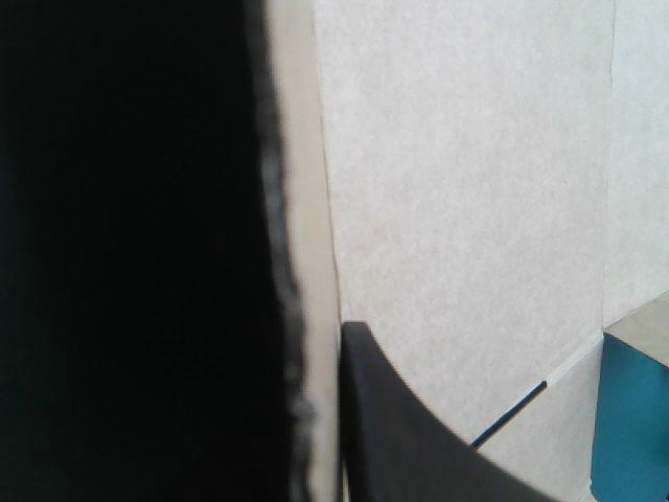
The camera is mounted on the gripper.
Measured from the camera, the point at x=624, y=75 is 25.1 cm away.
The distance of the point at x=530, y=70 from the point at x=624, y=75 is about 8.4 cm.
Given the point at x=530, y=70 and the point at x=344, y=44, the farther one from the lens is the point at x=530, y=70.
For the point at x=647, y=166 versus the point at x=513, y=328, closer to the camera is the point at x=513, y=328.
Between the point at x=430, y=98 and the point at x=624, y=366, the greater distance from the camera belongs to the point at x=624, y=366.
